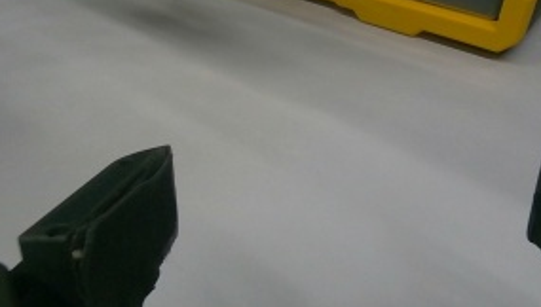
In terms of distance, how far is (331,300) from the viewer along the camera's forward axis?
0.165m

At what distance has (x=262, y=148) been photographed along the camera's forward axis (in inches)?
9.33

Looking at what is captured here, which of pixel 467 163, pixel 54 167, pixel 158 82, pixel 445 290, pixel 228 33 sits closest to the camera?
pixel 445 290

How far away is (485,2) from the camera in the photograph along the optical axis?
0.274 meters

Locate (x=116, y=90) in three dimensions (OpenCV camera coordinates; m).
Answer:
(-0.106, -0.044, 0.297)

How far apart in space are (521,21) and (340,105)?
13.6cm

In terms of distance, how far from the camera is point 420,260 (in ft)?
0.570

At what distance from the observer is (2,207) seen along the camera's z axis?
0.222 metres

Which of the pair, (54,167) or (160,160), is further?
(54,167)

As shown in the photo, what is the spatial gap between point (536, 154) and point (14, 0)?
491 mm

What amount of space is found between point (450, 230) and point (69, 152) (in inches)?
8.37

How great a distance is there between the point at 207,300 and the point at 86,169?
113 millimetres

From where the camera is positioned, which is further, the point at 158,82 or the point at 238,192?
the point at 158,82

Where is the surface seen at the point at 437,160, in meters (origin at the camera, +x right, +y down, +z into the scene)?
(0.091, 0.004, 0.217)

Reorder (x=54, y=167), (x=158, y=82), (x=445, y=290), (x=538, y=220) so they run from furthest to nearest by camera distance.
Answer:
(x=158, y=82), (x=54, y=167), (x=445, y=290), (x=538, y=220)

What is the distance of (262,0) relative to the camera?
1.300ft

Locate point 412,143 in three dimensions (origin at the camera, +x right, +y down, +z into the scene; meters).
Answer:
(0.082, -0.006, 0.229)

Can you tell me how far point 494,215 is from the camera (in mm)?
187

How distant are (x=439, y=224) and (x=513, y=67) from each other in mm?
163

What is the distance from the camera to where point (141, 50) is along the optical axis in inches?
13.35

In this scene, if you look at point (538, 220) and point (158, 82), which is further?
point (158, 82)

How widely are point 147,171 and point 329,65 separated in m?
0.239

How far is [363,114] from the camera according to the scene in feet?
0.829
